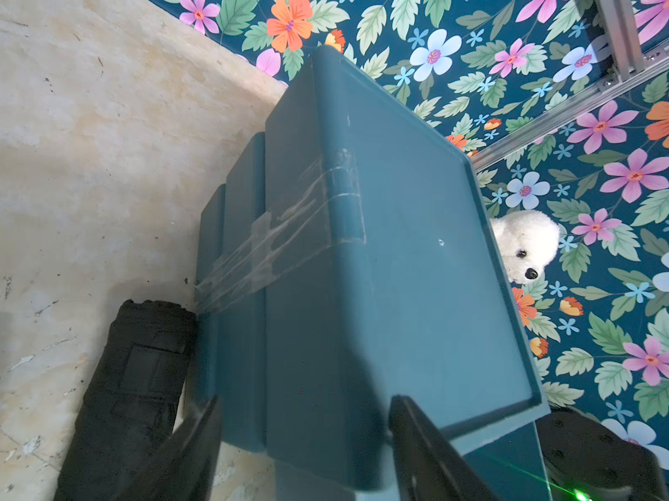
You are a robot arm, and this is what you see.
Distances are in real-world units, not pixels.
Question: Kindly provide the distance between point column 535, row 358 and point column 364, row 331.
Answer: 29.6 inches.

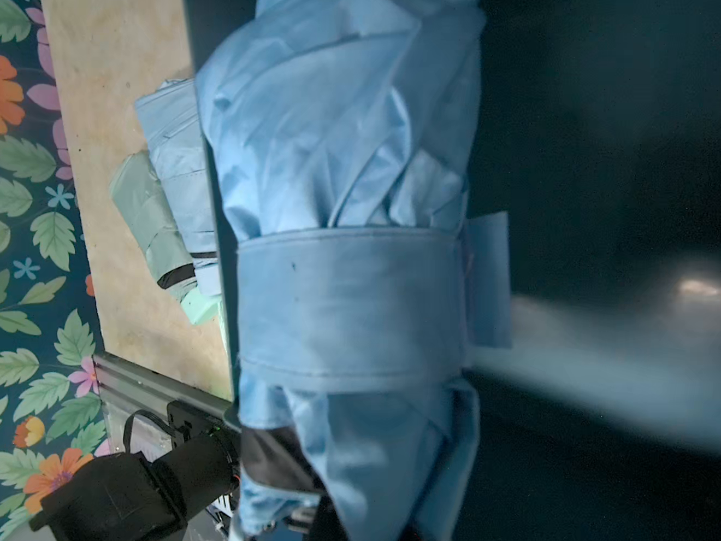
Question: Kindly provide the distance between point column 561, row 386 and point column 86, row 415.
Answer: 26.1 inches.

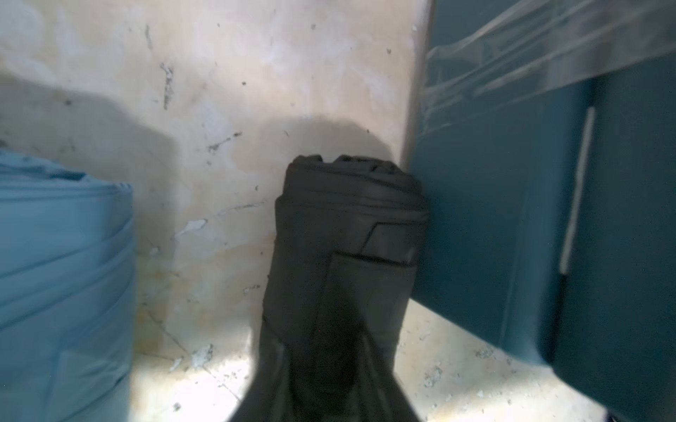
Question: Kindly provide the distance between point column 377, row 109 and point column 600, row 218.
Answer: 3.8 inches.

